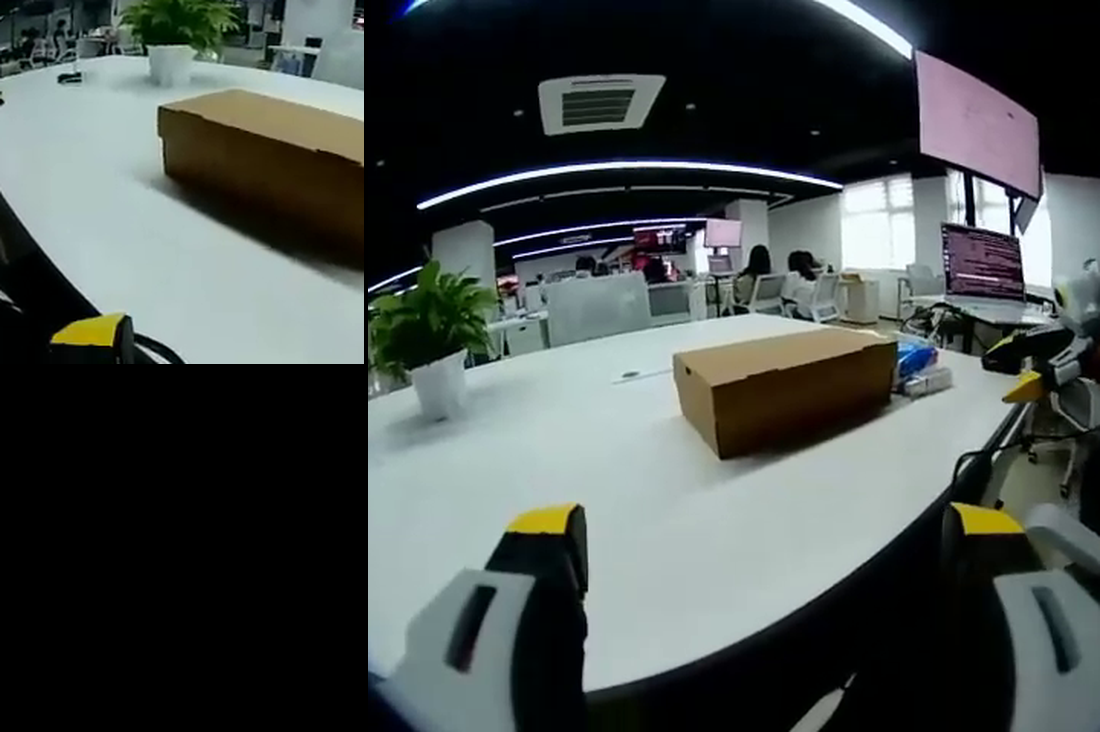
The extra depth of the spot at pixel [203, 189] over the spot at pixel [297, 358] is 21.3 cm.
Looking at the spot at pixel [180, 122] and the spot at pixel [305, 0], the one further back is the spot at pixel [305, 0].
The scene depth at the spot at pixel [32, 21] is 486.4 cm.
Straight-line distance, the spot at pixel [32, 21] to the spot at pixel [297, 358]: 625.7 cm.
Out of the spot at pixel [183, 131] and the spot at pixel [325, 55], closest to the camera is the spot at pixel [183, 131].
distance from the spot at pixel [183, 131] to the spot at pixel [305, 0] is roughly 483.3 cm
